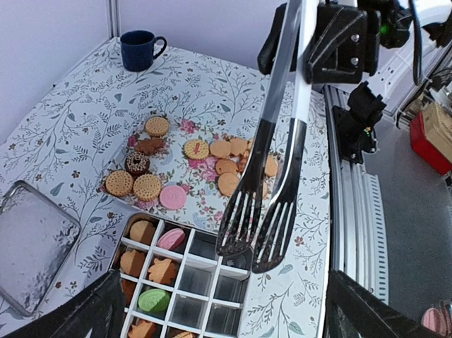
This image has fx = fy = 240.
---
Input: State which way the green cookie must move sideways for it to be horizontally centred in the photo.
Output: right
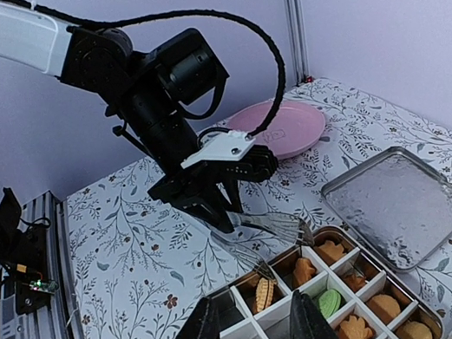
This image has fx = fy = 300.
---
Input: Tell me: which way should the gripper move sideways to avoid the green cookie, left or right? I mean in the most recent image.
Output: left
